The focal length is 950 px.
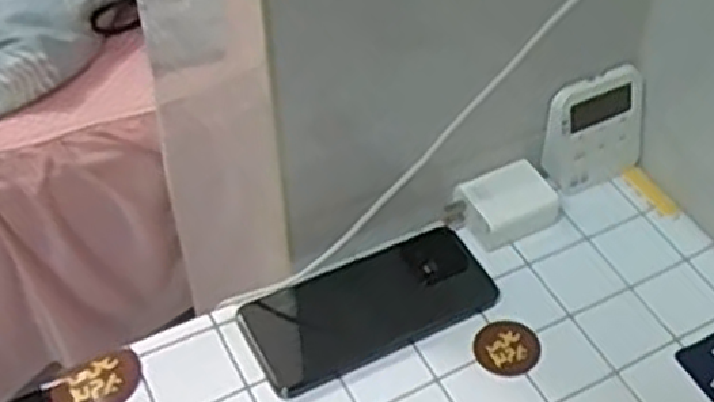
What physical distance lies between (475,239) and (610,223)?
9.8cm

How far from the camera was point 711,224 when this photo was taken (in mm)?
637

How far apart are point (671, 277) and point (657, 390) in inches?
3.58

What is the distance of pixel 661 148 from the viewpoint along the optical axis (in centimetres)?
65.8

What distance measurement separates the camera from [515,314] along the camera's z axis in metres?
0.591

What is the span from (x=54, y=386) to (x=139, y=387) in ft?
0.155

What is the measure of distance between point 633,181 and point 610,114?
5.7cm

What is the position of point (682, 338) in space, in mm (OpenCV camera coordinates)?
(205, 87, 577)

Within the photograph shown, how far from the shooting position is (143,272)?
118.5cm

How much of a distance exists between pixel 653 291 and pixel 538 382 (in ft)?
0.358

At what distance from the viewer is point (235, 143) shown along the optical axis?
1.112 meters

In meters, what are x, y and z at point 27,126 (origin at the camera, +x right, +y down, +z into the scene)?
(-0.343, -0.078, 1.076)

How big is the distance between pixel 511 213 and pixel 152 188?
589 millimetres

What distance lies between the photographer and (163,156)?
1101 millimetres

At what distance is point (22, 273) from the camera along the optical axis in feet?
3.659

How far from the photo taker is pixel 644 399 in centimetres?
54.6

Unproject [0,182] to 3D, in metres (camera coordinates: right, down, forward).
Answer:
(-0.360, -0.018, 1.045)

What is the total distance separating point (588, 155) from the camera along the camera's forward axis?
0.658 metres
